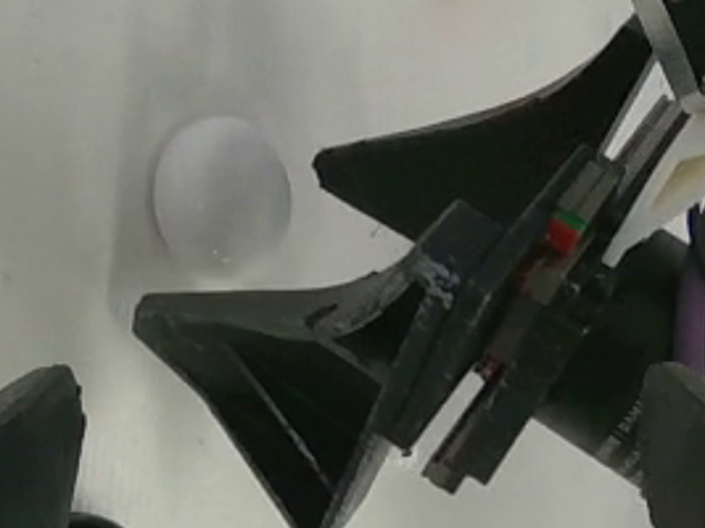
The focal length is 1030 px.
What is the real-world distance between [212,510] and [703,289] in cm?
16.5

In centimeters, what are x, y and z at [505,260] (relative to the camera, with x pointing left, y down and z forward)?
(-2.8, -0.1, 19.1)

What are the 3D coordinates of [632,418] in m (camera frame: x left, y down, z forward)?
(-0.063, 0.035, 0.231)

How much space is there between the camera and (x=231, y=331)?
0.249m

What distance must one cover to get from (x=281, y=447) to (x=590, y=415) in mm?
76

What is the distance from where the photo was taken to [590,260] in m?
0.209

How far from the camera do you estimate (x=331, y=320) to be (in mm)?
215

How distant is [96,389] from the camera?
0.282 metres

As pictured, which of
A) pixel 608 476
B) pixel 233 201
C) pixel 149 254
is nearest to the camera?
pixel 149 254

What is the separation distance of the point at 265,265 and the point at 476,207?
0.075m

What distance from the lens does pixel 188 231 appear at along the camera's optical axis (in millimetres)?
313

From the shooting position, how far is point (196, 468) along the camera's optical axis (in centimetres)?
31.1

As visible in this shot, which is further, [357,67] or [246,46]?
[357,67]

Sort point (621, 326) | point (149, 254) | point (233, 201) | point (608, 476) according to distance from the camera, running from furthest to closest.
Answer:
point (608, 476) → point (233, 201) → point (149, 254) → point (621, 326)

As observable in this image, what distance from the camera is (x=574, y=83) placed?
0.901 ft

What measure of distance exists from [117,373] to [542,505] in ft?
0.914

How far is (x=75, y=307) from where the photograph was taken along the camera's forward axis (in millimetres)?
277

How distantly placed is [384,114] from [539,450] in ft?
0.641

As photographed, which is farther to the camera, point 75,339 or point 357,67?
point 357,67

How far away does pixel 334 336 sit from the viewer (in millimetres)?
214

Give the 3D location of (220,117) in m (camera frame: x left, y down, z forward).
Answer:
(0.042, -0.046, 0.327)

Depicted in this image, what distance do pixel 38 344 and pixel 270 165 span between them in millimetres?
109

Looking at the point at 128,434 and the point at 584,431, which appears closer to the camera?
the point at 584,431
